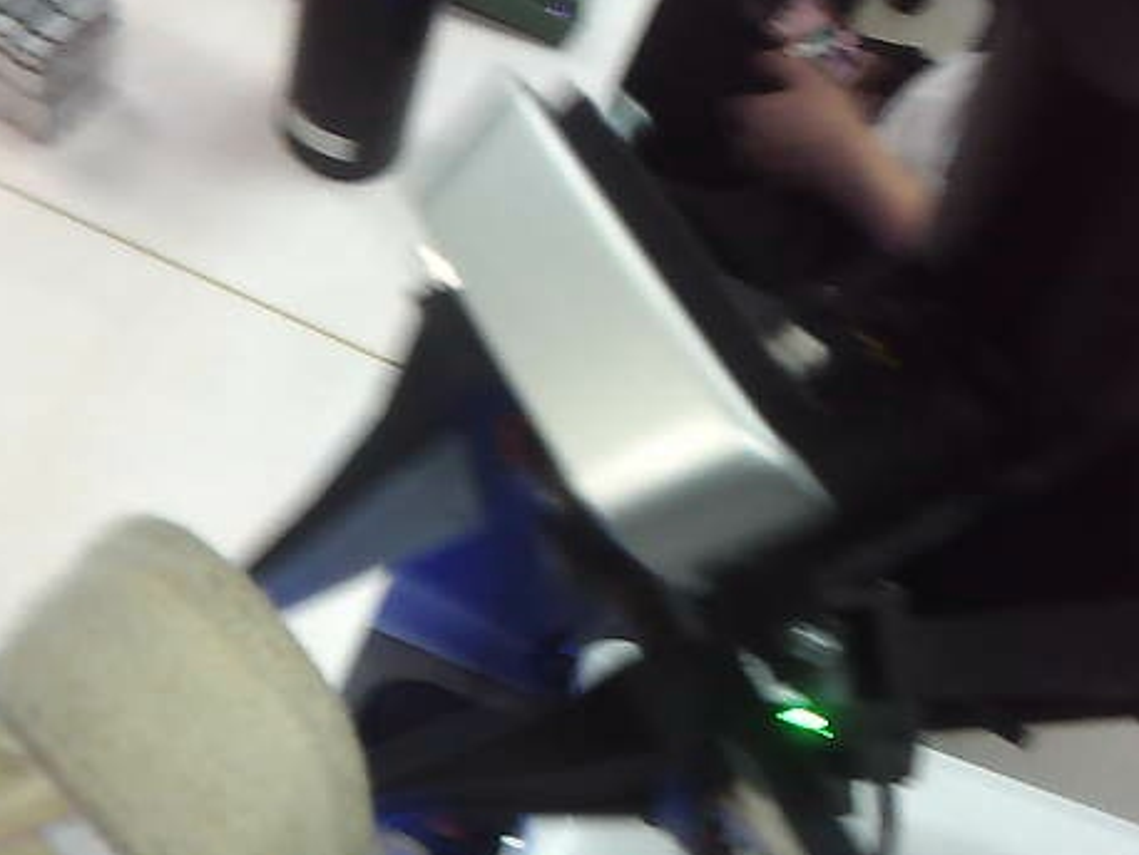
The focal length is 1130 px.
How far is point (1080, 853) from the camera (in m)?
0.568
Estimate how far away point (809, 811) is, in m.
0.200
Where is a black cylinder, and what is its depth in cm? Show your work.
Pixel: (361, 33)
Edge pixels: (298, 54), (414, 83)
Size in pixels = sqrt((414 - 298)**2 + (83 - 54)**2) = 120 px
Actual size ~ 6.0 cm
Depth = focal length * actual size / size in pixels = 1130 * 6.0 / 120 = 56.5 cm
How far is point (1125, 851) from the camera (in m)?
0.574
